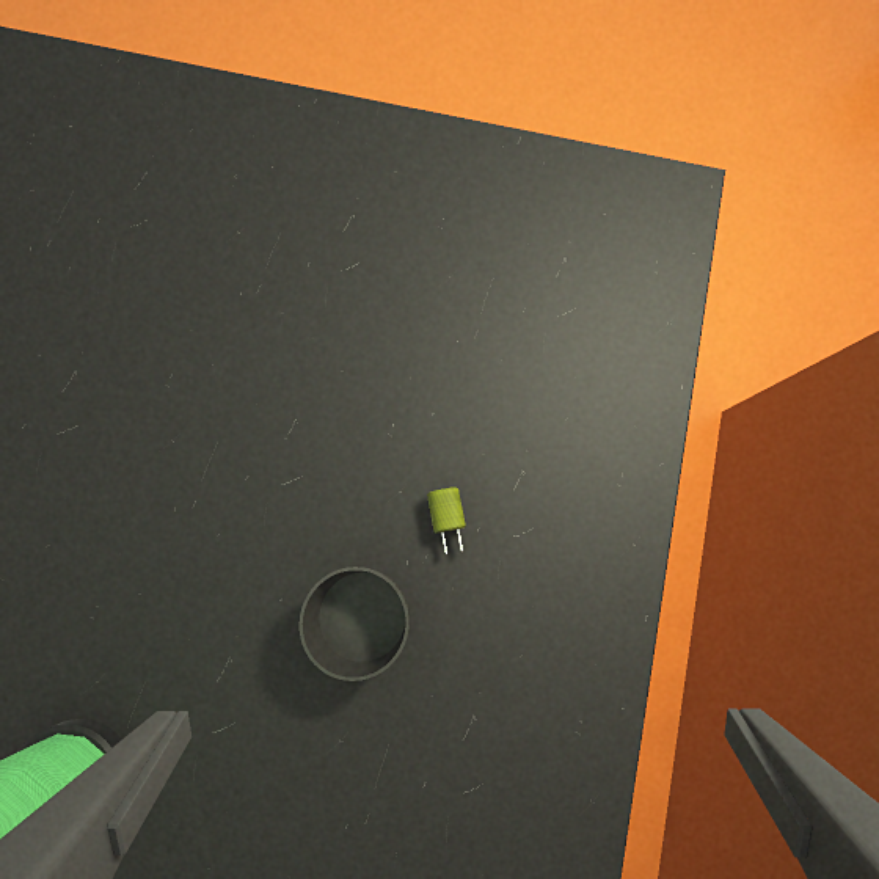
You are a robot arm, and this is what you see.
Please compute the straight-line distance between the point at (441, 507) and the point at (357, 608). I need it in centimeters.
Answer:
About 10.5 cm
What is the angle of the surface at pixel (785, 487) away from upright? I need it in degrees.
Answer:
About 0 degrees
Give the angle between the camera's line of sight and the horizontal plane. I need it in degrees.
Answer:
About 79 degrees
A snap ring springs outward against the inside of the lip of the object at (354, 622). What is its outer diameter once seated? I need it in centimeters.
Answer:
About 7.4 cm
